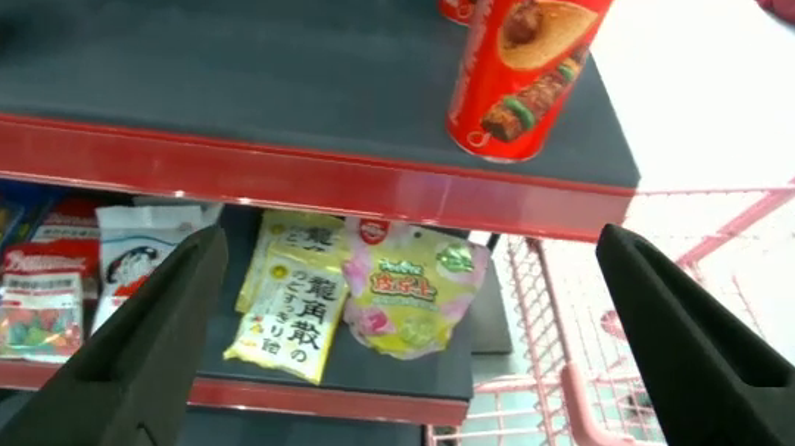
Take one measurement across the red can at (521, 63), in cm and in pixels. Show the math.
Real span ≈ 6.1 cm
Edge pixels: (468, 39), (572, 86)
Span in pixels = √((572 − 468)² + (86 − 39)²) = 114 px
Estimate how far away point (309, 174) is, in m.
0.301
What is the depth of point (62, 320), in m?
0.630
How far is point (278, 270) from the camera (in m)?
0.695
